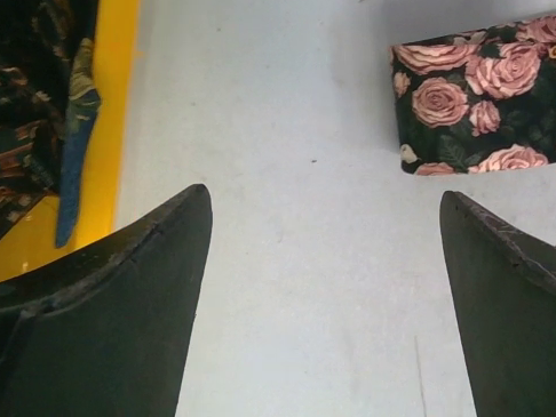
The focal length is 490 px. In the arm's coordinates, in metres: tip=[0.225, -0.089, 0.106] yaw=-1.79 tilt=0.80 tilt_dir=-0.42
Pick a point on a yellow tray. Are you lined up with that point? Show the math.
Yellow tray: pixel (24, 250)
Going straight down, the gripper lands at: (284, 159)
Offset right in the picture ≈ -0.121 m
Offset up in the picture ≈ -0.038 m
Picture right, in the arm's axes = (cos(yaw), sin(yaw)) = (cos(-1.79), sin(-1.79)) = (-0.217, -0.976)
Picture up, in the arm's axes = (-sin(yaw), cos(yaw)) = (0.976, -0.217)
Move = offset right · picture right + offset up · picture up = -0.121 · (-0.217, -0.976) + (-0.038) · (0.976, -0.217) = (-0.011, 0.126) m
Goal = tip + move = (0.225, -0.089) + (-0.011, 0.126) = (0.214, 0.037) m
Distance to move = √((-0.011)² + 0.126²) = 0.126 m
Lined up (within 0.02 m)? 0.126 ≥ 0.02, so no
